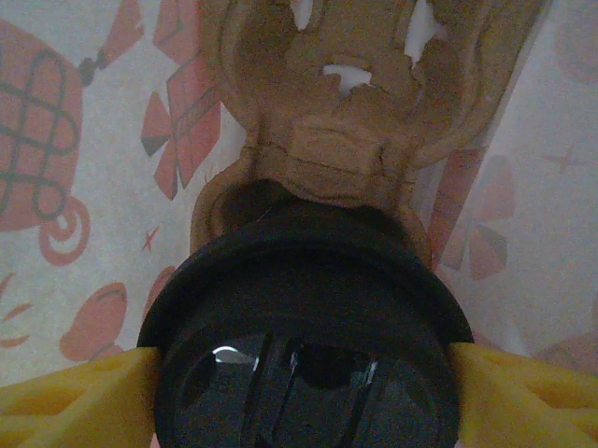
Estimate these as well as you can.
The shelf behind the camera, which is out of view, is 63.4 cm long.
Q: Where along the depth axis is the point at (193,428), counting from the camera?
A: Around 81 millimeters.
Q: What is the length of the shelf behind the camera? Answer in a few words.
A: 63.4 cm
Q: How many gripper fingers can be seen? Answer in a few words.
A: Two
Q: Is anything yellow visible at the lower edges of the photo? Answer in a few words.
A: Yes
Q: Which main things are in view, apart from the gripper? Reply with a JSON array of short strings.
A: ["shiny black rounded object", "brown molded cardboard-like piece", "pale sheet with red and pink printed pictures"]
